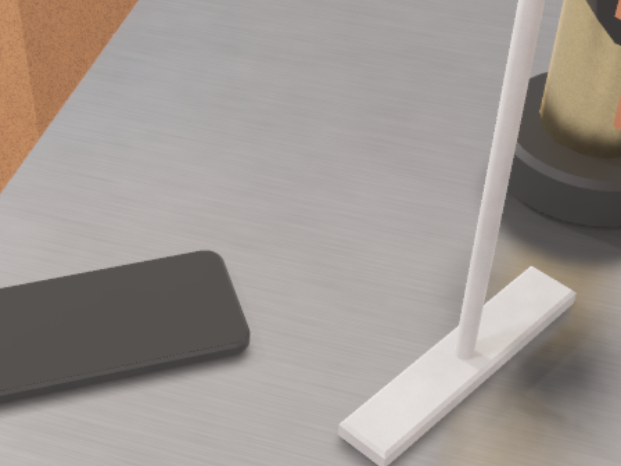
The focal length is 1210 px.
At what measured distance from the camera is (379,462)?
1.925ft

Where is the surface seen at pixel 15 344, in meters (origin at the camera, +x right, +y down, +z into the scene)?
(-0.155, 0.059, 0.629)

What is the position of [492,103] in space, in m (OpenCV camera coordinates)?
(0.120, -0.085, 0.812)

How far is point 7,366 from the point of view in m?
0.617

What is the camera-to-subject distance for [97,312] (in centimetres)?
64.8

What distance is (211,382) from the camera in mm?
626

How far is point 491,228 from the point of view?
566 mm

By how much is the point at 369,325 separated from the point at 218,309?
8.3cm

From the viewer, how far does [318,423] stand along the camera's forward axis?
609 millimetres

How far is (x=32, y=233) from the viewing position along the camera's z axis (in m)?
0.704

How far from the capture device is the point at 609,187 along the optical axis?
0.702 meters

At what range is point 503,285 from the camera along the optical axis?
2.254 ft

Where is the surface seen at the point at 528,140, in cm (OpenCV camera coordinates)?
(12.9, -5.4, 72.7)

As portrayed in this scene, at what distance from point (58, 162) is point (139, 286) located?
0.131m
